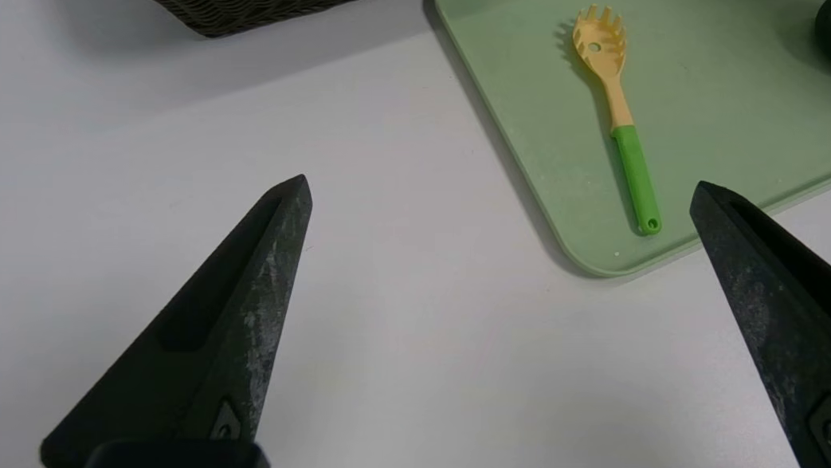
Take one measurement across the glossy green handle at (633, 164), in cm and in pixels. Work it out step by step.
Real size ≈ 7.5 cm
Endpoints: (622, 126), (653, 233)
Size in the image = sqrt((653 - 622)^2 + (233 - 126)^2) = 111 px
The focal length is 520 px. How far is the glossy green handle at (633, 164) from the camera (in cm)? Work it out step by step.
Distance from the camera = focal length * real size / size in the image = 520 * 7.5 / 111 = 35.1 cm
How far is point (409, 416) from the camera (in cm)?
28.6
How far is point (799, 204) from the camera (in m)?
0.35
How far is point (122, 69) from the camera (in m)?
0.36
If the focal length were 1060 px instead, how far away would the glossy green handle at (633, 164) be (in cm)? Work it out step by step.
Distance from the camera = focal length * real size / size in the image = 1060 * 7.5 / 111 = 71.6 cm
